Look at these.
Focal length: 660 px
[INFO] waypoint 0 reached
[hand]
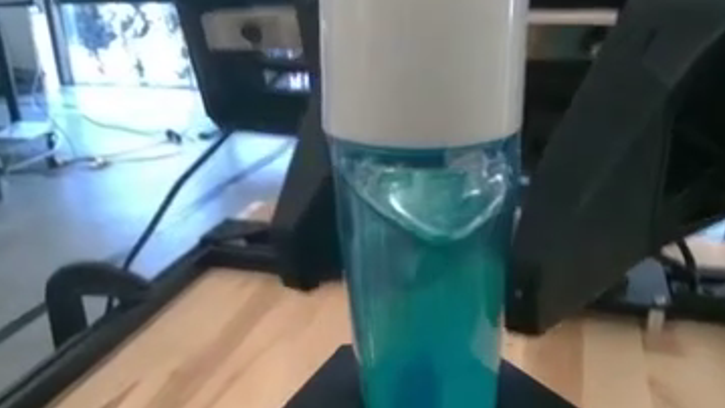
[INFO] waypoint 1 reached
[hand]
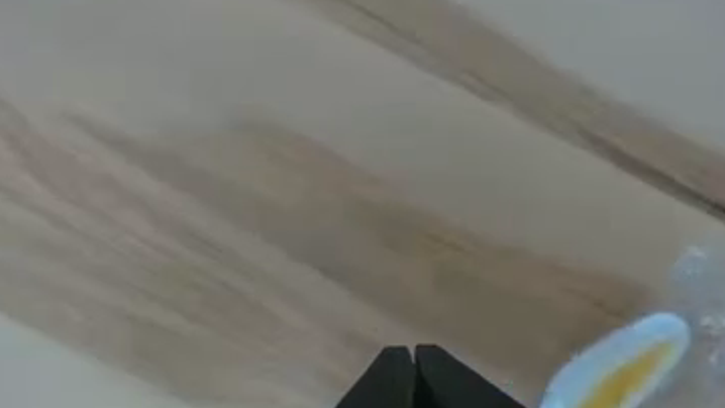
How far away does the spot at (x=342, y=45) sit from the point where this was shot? The camera's distance to the spot at (x=342, y=45) comes out to 5.4 inches.
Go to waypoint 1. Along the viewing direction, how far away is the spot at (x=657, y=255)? The spot at (x=657, y=255) is at a depth of 5.3 inches.
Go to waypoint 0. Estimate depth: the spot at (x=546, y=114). Measured from the camera, the spot at (x=546, y=114) is 5.9 inches away.
